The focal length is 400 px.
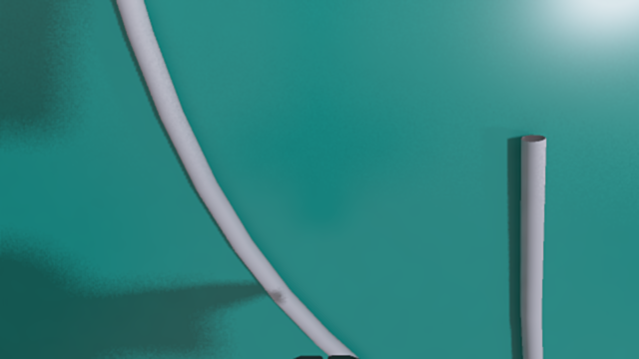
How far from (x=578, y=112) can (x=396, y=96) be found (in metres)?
0.042

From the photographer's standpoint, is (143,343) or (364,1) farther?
(143,343)

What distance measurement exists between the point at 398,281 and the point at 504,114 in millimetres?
51

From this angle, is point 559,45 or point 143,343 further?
point 143,343

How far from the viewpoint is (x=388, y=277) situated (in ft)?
0.359

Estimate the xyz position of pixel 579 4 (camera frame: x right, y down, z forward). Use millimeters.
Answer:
(55, -37, 84)

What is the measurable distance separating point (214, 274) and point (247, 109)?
0.154 ft

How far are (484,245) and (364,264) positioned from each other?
0.032m

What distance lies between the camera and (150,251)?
0.348 feet

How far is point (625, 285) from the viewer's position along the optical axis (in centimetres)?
11.1

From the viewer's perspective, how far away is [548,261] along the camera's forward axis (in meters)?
0.108

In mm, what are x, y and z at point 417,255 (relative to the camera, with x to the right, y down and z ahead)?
(26, 20, 107)

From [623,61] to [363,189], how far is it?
0.210 ft

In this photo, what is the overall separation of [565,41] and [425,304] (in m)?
0.074

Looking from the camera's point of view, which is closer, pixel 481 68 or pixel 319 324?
pixel 481 68

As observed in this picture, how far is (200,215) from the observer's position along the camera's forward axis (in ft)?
0.336

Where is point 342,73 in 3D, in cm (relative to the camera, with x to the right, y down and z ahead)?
(0.5, -2.4, 8.9)

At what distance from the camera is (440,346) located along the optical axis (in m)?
0.119

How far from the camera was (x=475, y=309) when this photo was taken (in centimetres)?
11.4

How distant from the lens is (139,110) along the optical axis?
0.092 m

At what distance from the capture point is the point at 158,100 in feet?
0.283
